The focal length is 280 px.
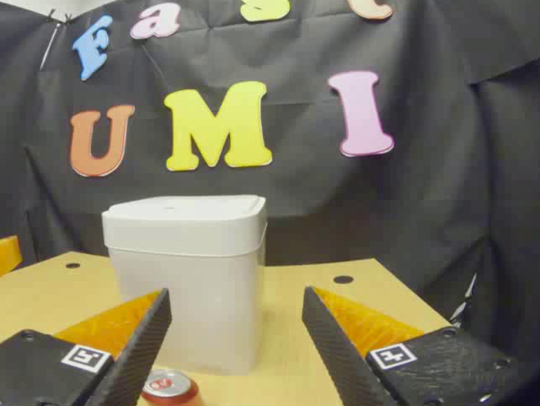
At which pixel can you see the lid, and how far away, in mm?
(184,213), 304 mm

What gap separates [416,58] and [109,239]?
0.997 metres

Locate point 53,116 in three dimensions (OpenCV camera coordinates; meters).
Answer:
(-0.933, -0.405, 0.832)

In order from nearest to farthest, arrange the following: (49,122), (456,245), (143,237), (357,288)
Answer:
(143,237), (357,288), (456,245), (49,122)

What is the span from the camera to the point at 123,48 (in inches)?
32.23

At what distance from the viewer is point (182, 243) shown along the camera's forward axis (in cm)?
28.8

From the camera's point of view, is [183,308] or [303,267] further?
[303,267]

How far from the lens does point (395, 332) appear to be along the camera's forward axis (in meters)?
0.097

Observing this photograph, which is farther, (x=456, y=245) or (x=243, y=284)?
(x=456, y=245)

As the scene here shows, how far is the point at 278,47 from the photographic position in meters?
0.782

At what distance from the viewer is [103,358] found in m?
0.064

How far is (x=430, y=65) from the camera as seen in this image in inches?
26.66

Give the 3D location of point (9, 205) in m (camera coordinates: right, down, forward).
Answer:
(-1.104, 0.058, 0.753)

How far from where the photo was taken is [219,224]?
283 mm

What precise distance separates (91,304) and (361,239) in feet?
2.623

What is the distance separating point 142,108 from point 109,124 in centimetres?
15.9

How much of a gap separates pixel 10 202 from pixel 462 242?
5.784 ft

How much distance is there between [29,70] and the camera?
0.733 m
